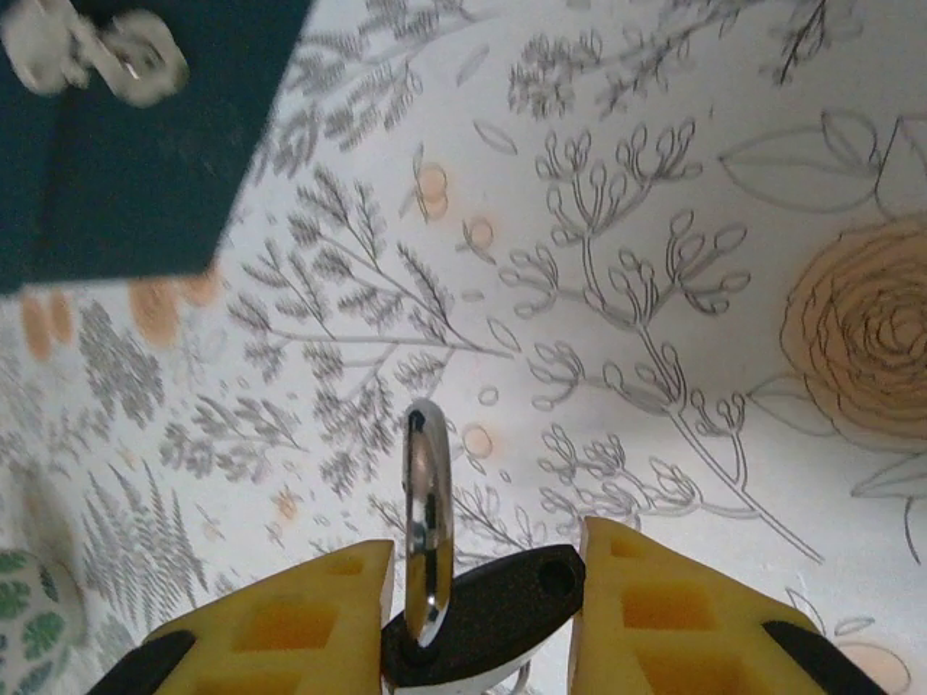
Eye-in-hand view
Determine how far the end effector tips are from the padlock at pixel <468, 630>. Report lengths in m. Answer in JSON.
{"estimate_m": 0.016}
